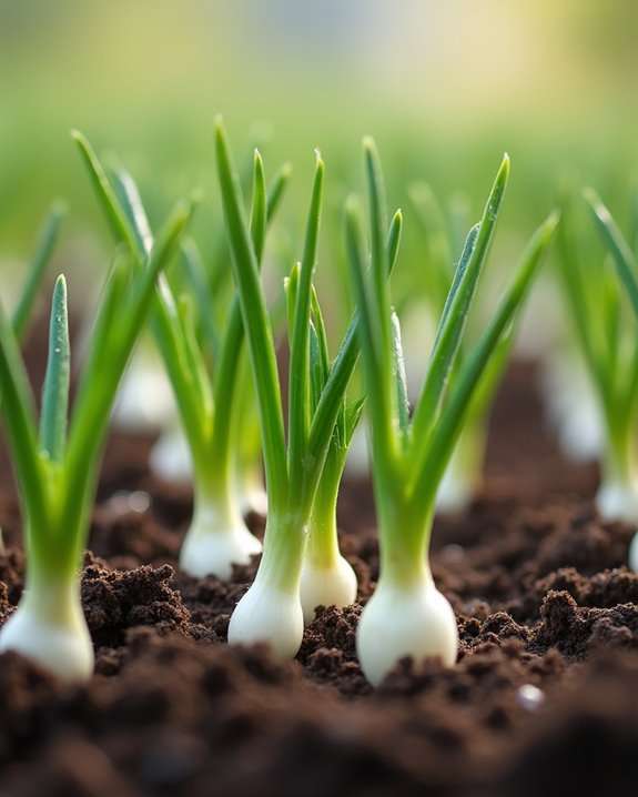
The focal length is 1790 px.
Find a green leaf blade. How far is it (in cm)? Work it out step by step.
Position in the image: (56, 377)
Edges: (51, 460), (60, 275)
Size in pixels = sqrt((60 - 51)**2 + (460 - 275)**2) = 185 px
True size ~ 5.2 cm
Distance from the camera = focal length * true size / size in pixels = 1790 * 5.2 / 185 = 50.3 cm
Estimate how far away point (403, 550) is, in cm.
50.5
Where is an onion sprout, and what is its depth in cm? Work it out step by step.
Position in the image: (422, 429)
Edges: (377, 682), (506, 158)
Size in pixels = sqrt((506 - 377)**2 + (682 - 158)**2) = 540 px
True size ~ 15.1 cm
Distance from the camera = focal length * true size / size in pixels = 1790 * 15.1 / 540 = 50.1 cm
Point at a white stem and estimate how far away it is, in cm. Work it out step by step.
Position in the image: (274, 594)
Edges: (264, 643), (289, 517)
Size in pixels = sqrt((289 - 264)**2 + (643 - 517)**2) = 128 px
True size ~ 3.7 cm
Distance from the camera = focal length * true size / size in pixels = 1790 * 3.7 / 128 = 51.7 cm
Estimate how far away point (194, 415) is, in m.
0.63
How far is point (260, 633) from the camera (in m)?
0.52
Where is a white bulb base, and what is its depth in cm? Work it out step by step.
Position in the image: (216, 544)
Edges: (180, 556), (250, 532)
Size in pixels = sqrt((250 - 180)**2 + (556 - 532)**2) = 74 px
True size ~ 2.6 cm
Distance from the camera = focal length * true size / size in pixels = 1790 * 2.6 / 74 = 62.9 cm
